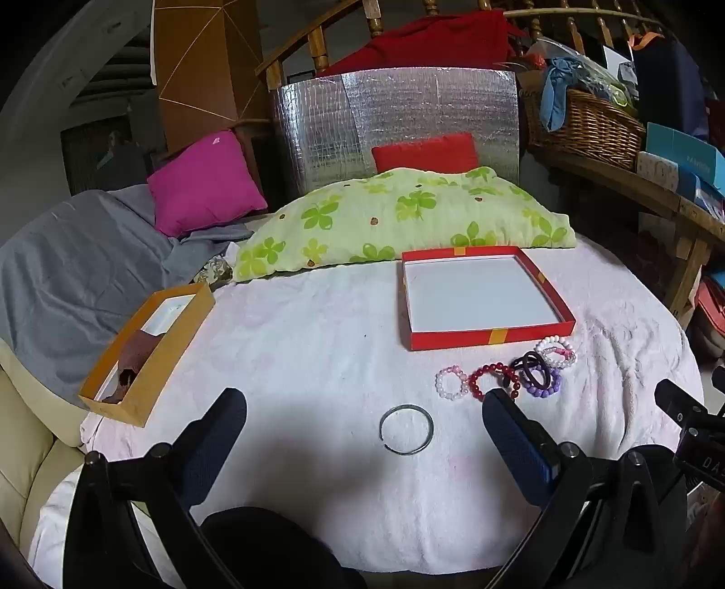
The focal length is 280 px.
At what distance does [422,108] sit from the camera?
872mm

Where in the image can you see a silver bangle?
(407,428)

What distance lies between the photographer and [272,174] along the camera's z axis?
1.04m

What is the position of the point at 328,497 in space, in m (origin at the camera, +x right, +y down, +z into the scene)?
(-0.035, 0.196, 0.242)

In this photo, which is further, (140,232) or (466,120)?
(466,120)

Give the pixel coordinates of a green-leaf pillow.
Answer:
[408, 213]

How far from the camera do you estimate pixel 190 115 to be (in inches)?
28.99

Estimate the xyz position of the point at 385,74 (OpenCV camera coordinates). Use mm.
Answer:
(92, -926, 794)

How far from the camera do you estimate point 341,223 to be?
0.61 m

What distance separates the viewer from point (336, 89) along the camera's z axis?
0.85 m

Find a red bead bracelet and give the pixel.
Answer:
[494,378]

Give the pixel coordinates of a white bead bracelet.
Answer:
(556, 352)

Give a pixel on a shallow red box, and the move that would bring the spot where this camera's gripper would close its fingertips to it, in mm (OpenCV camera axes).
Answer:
(480, 333), offset (162, -3, 224)

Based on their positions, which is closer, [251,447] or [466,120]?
[251,447]

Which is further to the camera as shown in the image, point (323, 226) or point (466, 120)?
point (466, 120)

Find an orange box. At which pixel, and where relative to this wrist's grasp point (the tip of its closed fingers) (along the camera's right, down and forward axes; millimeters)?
(145,349), offset (-399, 37, 263)

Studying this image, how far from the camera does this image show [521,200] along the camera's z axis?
2.053 ft

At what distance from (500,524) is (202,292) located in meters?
0.66

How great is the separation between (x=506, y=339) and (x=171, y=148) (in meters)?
1.31

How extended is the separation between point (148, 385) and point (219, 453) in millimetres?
423

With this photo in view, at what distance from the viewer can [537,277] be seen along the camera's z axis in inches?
17.95

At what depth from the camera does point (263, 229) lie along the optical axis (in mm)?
693

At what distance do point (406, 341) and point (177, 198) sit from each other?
2.738ft
